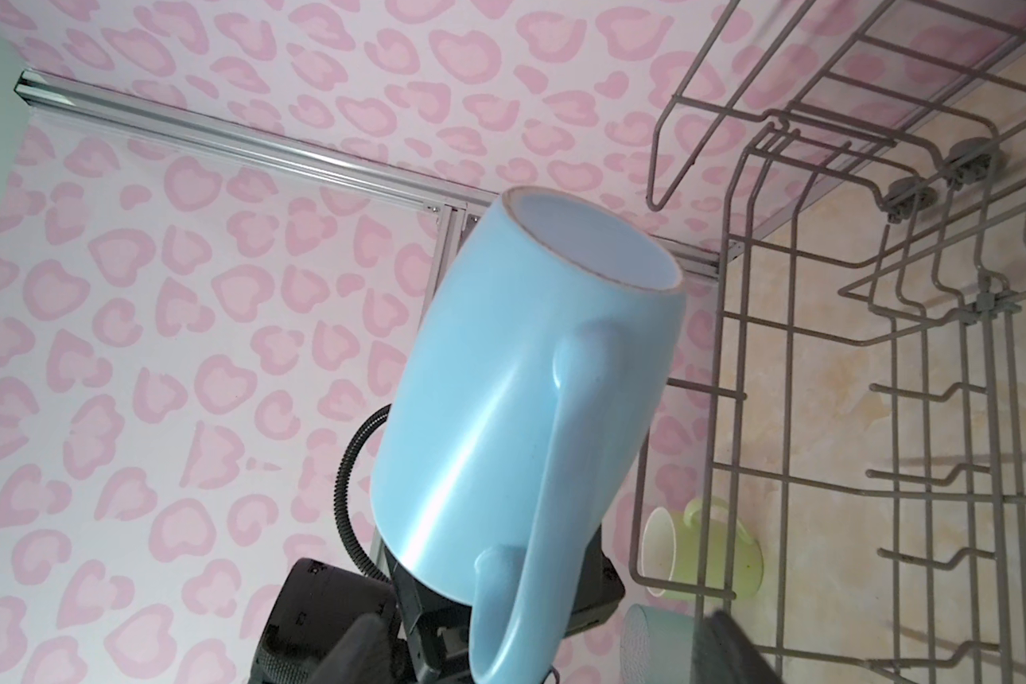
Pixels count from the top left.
I'm wondering whether the light-blue mug at (548, 336) is less wide than 30 mm. (yes/no)
=> no
Tell me the distance between the camera and the light-blue mug at (548, 336).
=> 128 mm
The light-blue mug at (548, 336) — how long is it?
=> 115 mm
